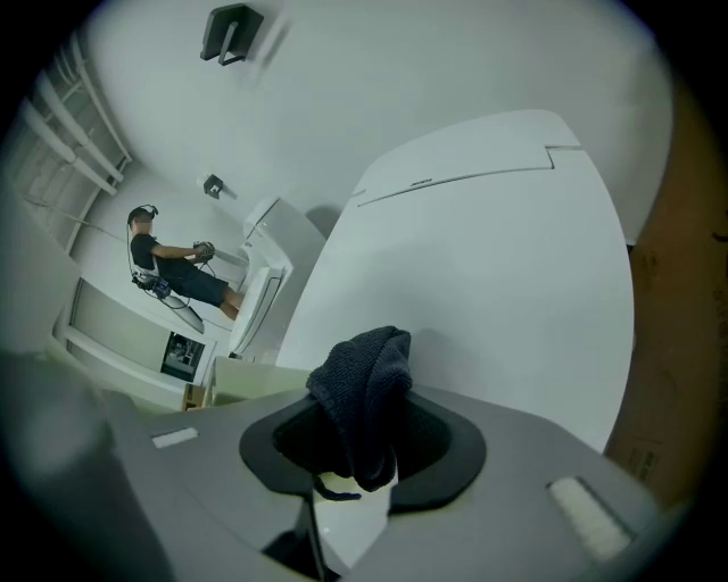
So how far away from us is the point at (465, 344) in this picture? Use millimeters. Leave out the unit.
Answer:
107
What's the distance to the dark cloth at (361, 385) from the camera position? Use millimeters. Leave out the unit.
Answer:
84
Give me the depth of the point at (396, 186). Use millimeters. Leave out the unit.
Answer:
248
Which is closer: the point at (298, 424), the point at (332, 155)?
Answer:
point at (298, 424)
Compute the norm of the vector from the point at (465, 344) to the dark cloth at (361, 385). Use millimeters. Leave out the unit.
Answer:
77
